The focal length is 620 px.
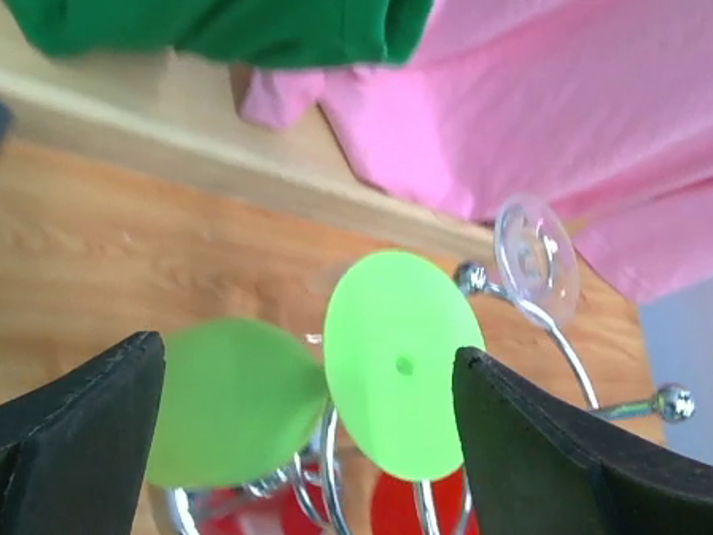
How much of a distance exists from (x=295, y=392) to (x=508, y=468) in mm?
146

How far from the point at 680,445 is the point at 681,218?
0.48 m

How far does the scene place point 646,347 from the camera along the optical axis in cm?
89.7

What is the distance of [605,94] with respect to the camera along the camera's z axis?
544mm

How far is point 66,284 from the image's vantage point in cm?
39.3

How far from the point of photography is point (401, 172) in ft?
2.01

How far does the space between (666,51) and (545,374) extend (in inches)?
14.17

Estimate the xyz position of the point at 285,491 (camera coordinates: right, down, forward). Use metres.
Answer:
(-0.050, 0.157, 0.432)

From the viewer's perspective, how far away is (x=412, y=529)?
1.255 feet

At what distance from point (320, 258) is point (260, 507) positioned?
0.22 m

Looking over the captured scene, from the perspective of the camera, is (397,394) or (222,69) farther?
(222,69)

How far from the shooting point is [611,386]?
805mm

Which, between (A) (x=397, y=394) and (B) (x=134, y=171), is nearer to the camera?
(A) (x=397, y=394)

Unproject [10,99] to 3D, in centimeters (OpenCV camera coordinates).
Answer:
(-20.8, -10.1, 35.7)

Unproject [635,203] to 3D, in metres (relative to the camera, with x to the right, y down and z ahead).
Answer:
(0.247, -0.057, 0.572)

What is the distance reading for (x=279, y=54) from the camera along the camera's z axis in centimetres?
37.9

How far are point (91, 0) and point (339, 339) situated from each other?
0.31 metres

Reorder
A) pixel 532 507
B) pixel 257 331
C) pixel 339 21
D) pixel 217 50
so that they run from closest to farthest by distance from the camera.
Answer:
pixel 532 507
pixel 257 331
pixel 339 21
pixel 217 50

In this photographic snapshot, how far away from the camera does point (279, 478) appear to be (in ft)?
1.36

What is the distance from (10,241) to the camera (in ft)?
1.24

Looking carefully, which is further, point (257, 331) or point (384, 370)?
point (257, 331)

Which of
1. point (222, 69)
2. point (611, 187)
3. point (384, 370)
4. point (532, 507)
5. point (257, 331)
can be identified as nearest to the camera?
point (532, 507)

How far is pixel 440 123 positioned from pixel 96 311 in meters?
0.39
